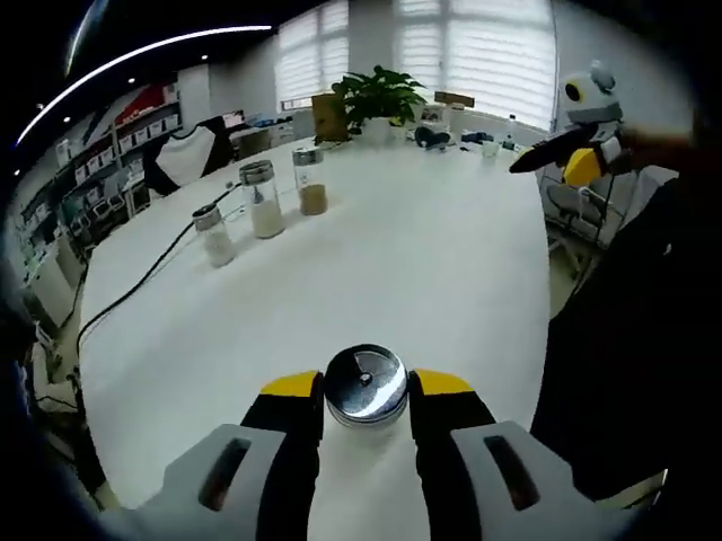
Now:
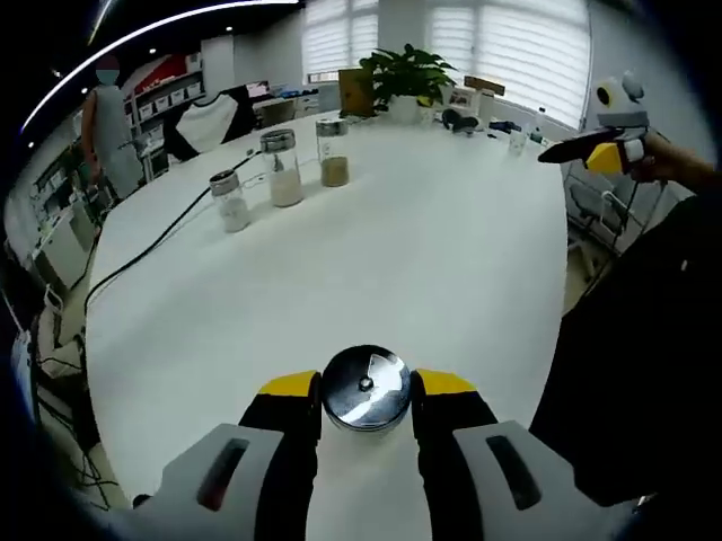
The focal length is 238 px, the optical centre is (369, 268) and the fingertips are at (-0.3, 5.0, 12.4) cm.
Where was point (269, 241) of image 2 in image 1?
[254, 273]
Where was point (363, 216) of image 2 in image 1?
[345, 241]
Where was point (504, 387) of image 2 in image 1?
[500, 390]
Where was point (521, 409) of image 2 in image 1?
[519, 411]
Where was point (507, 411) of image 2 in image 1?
[504, 413]
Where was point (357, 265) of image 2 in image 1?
[342, 288]
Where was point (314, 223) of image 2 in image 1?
[297, 252]
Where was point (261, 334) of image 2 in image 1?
[255, 360]
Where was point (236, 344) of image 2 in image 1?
[231, 371]
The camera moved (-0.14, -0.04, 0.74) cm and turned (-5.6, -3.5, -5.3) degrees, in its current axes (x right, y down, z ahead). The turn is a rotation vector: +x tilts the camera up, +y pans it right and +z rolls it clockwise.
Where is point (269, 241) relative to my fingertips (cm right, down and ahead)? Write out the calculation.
In image 1: (254, 273)
Lens distortion: small
Without the rotation = (254, 273) rotated by (5.6, 3.5, 5.3) degrees = (272, 240)
Disparity in x = 272 - 269 = 3 px, too small to triangulate
Depth by eye: about 30.5 cm
Right of the camera: about -13.7 cm
Down from the camera: about -3.6 cm
From the fingertips = (right, down, depth) - fingertips = (-13.7, -3.6, 30.5) - (-0.3, 5.0, 12.4) = (-13.4, -8.6, 18.1) cm
If I closed now, would that point be between the fingertips? no
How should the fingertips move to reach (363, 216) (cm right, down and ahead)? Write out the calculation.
In image 1: (345, 241)
Lens distortion: small
Without the rotation = (345, 241) rotated by (5.6, 3.5, 5.3) degrees = (363, 216)
Disparity in x = 363 - 363 = 0 px, too small to triangulate
Depth by eye: about 34.4 cm
Right of the camera = (x - centre x) * depth / focal length = (363 - 369) * 34.4 / 238 = -0.9 cm
Down from the camera = (y - centre y) * depth / focal length = (216 - 268) * 34.4 / 238 = -7.5 cm
From the fingertips = (right, down, depth) - fingertips = (-0.9, -7.5, 34.4) - (-0.3, 5.0, 12.4) = (-0.6, -12.5, 22.0) cm
If I closed now, would that point be between the fingertips? no
